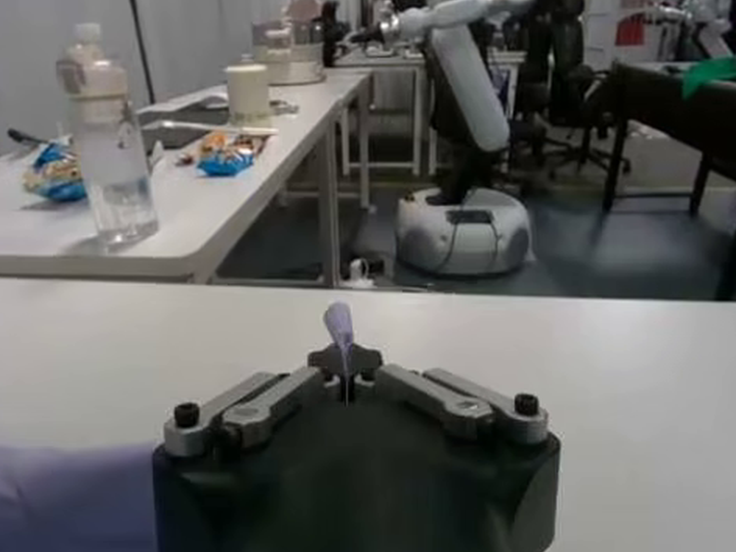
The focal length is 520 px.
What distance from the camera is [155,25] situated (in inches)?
111.87

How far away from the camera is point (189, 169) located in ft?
2.854

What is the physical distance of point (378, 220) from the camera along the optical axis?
9.419 feet

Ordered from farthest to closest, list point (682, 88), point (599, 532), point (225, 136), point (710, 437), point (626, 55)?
point (626, 55) > point (682, 88) > point (225, 136) > point (710, 437) > point (599, 532)

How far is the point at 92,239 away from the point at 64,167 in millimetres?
315

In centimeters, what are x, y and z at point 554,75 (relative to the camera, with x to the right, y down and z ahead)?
(119.1, -128.4, 332.9)

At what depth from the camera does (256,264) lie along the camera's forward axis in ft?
7.967

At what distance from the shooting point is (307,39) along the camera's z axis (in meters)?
1.973

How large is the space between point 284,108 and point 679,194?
2692mm

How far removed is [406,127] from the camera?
4.698m

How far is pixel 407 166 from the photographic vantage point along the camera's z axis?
11.975 ft

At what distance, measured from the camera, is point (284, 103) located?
1.419 meters

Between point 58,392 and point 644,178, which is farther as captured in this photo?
point 644,178

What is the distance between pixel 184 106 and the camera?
1.520 meters

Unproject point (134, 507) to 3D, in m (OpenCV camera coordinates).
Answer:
(-0.119, 0.118, 0.259)

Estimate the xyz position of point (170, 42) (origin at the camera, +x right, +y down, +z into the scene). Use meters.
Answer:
(-1.163, -1.369, 3.003)

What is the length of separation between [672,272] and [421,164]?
6.382ft

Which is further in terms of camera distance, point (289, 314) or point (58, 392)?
point (289, 314)

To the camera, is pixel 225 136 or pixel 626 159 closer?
pixel 225 136

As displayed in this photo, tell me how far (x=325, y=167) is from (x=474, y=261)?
0.753m

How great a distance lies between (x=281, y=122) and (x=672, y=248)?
80.82 inches

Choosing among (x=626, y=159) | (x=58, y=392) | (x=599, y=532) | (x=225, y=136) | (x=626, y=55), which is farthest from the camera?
(x=626, y=55)

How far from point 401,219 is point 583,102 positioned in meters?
1.701
